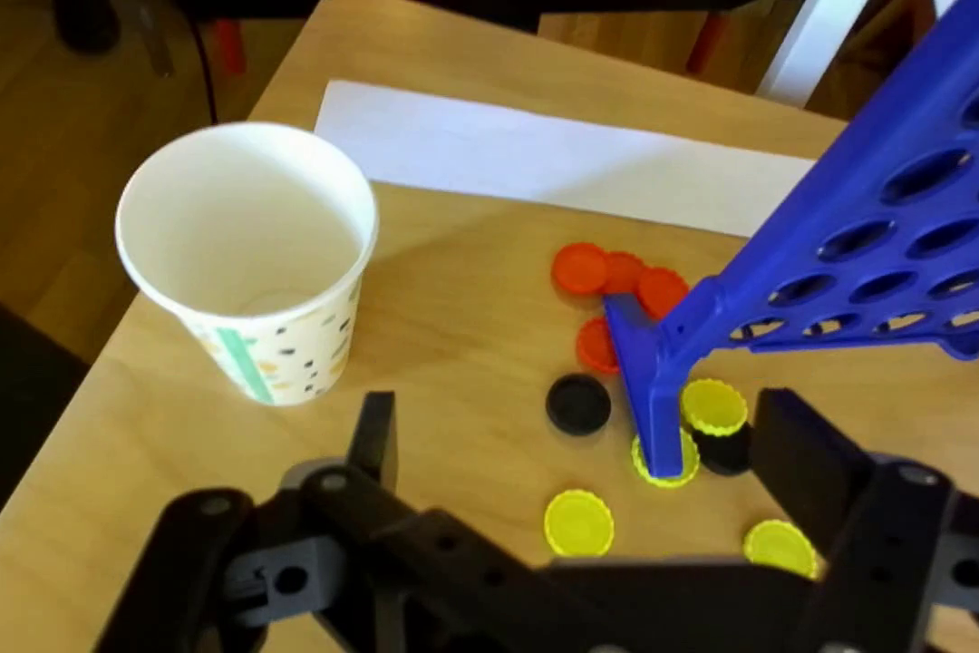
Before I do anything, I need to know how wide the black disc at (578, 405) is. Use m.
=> 0.032 metres
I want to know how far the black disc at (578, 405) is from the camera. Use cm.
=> 32.1 centimetres
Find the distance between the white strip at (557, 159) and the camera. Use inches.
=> 15.9 inches
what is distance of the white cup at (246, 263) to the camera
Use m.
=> 0.295 metres
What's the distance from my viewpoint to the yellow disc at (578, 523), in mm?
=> 297 millimetres
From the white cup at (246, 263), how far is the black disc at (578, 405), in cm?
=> 16.8 centimetres
